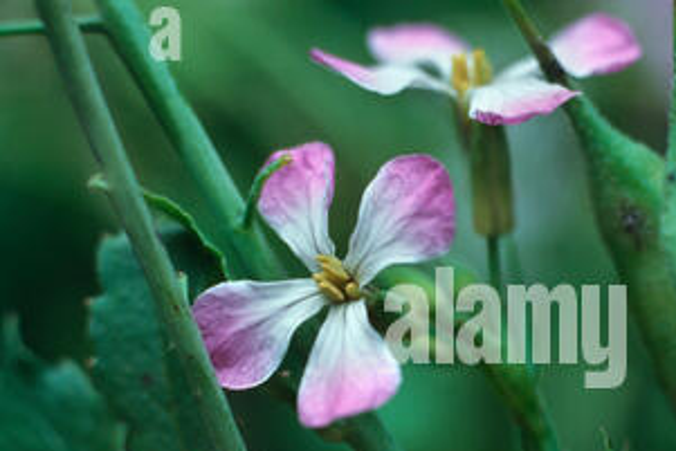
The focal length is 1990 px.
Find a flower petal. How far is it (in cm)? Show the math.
Pixel: (382, 77)
Endpoints: (313, 59), (452, 90)
Apparent size = sqrt((452 - 313)**2 + (90 - 59)**2) = 142 px
True size ~ 1.4 cm
Depth = focal length * true size / apparent size = 1990 * 1.4 / 142 = 19.6 cm
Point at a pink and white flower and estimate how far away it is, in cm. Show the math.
Pixel: (477, 75)
Endpoints: (313, 59), (641, 54)
Apparent size = sqrt((641 - 313)**2 + (59 - 54)**2) = 328 px
True size ~ 3.4 cm
Depth = focal length * true size / apparent size = 1990 * 3.4 / 328 = 20.6 cm
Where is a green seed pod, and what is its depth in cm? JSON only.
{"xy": [654, 283], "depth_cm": 19.1}
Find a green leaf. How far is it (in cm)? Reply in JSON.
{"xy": [158, 384], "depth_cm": 20.0}
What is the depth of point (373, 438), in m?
0.18
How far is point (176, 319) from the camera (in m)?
0.17
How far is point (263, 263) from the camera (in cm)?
18.5
